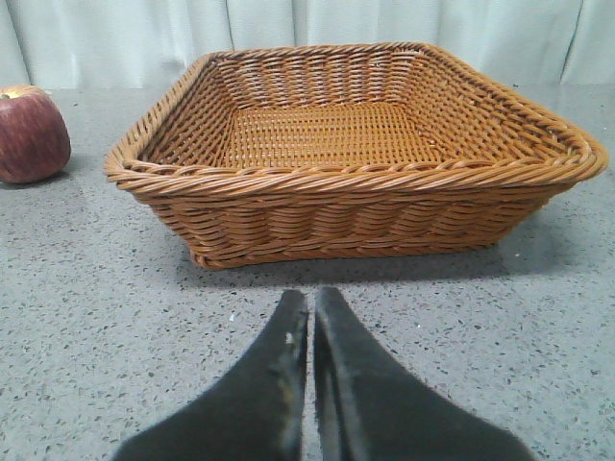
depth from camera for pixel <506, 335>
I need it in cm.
21.2 cm
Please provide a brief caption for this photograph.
Woven basket on a speckled surface
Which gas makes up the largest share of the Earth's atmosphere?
Nitrogen makes up the largest share of the Earth's atmosphere.
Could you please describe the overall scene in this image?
An empty brown woven basket with flared sides rests on a speckled grey surface. A round, dark red object resembling an apple is partly visible at the left edge, and a pale background lies behind them. A dark, blurred shape, possibly part of the gripper, extends into the view from the bottom.
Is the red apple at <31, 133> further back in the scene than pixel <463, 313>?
yes
